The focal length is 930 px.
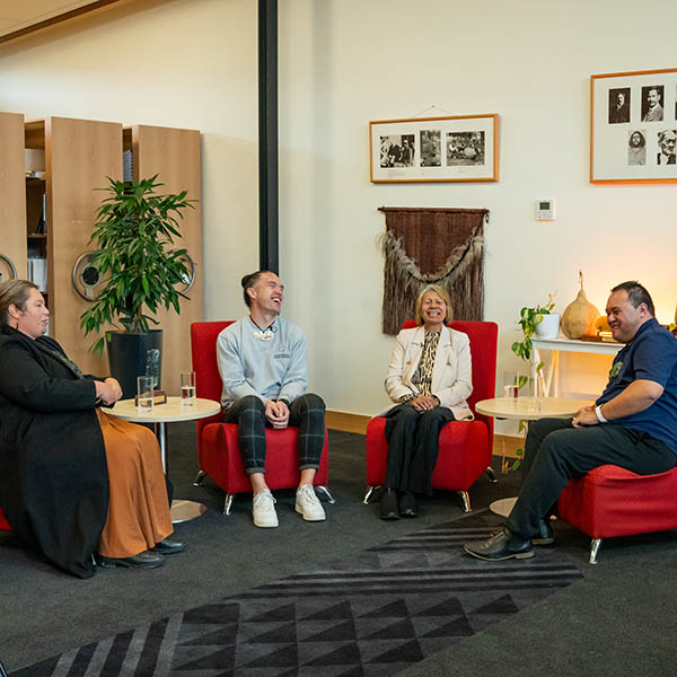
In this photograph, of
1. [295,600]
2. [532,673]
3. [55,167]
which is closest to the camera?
[532,673]

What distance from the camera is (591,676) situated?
2836 mm

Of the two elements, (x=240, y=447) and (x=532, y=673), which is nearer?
(x=532, y=673)

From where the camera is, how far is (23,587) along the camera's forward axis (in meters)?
3.58

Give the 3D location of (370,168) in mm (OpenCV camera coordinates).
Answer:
(219, -1156, 6352)

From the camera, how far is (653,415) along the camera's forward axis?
12.9 ft

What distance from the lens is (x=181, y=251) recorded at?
6324 millimetres

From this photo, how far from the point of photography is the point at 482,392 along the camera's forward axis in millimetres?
5023

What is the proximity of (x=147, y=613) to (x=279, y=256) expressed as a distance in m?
3.95

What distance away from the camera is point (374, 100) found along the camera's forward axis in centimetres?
633

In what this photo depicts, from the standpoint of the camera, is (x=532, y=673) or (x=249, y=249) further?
(x=249, y=249)

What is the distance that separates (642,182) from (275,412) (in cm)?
248

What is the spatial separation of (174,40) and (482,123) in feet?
9.45

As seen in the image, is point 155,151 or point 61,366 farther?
point 155,151

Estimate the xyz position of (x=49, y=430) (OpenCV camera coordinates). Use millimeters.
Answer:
(-1186, 377, 3824)

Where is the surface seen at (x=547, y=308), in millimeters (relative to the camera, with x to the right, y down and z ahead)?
(1283, -183, 5719)

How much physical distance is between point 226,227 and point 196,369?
246cm

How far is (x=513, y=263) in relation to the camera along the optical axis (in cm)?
582

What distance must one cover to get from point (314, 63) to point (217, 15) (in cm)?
104

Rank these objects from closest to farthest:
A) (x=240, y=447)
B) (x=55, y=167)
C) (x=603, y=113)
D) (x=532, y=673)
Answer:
(x=532, y=673) < (x=240, y=447) < (x=603, y=113) < (x=55, y=167)

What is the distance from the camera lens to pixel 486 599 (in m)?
3.44

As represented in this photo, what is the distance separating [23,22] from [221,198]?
8.83ft

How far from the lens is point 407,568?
378cm
